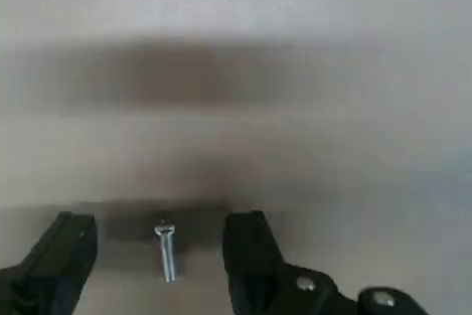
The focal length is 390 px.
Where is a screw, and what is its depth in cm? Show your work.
Location: (165, 229)
Edge pixels: (164, 223), (165, 280)
Size in the image = sqrt((165 - 164)**2 + (280 - 223)**2) = 57 px
Physical size ~ 2.6 cm
Depth = focal length * physical size / size in the image = 390 * 2.6 / 57 = 17.8 cm
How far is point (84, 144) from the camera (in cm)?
16.6
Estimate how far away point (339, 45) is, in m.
0.157
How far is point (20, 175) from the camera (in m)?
0.168
